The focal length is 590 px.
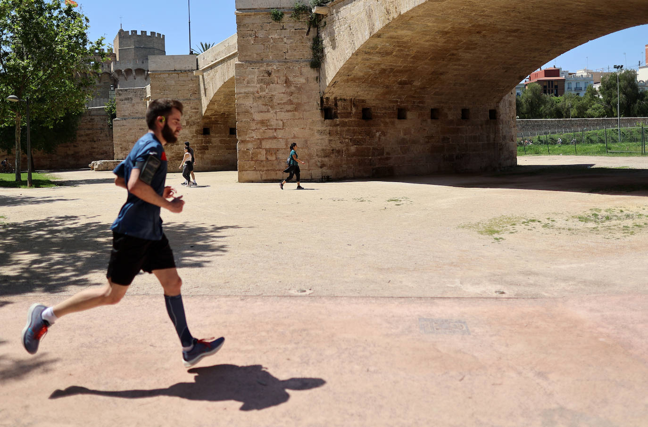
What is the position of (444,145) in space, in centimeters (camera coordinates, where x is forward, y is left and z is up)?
(2073, -422, 236)

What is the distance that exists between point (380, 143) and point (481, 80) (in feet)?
13.5

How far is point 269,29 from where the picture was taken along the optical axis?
17.7 meters

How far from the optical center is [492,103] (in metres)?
22.3

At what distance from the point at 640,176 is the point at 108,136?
37.8 meters

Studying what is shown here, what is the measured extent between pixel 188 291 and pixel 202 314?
0.76m

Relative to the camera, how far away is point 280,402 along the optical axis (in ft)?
9.71

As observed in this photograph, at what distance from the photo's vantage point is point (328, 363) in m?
3.44

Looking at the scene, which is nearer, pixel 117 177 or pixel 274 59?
pixel 117 177

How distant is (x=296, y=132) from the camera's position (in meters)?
17.9

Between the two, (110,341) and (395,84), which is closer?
(110,341)

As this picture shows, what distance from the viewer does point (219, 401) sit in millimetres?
2990

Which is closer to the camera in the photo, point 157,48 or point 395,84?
point 395,84

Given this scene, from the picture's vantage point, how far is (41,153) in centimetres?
4241

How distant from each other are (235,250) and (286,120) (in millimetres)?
11343

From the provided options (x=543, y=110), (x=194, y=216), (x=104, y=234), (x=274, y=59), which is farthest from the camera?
(x=543, y=110)

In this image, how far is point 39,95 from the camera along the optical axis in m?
21.8

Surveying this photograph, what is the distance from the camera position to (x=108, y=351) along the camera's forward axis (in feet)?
12.2

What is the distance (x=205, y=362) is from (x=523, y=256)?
4.16m

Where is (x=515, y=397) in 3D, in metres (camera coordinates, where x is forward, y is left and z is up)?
(2.95, -0.95, -0.91)

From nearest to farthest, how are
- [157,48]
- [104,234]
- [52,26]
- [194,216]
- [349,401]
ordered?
[349,401] → [104,234] → [194,216] → [52,26] → [157,48]

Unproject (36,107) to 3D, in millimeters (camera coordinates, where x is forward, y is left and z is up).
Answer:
(22031, 10652, 3941)

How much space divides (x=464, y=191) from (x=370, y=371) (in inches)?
427
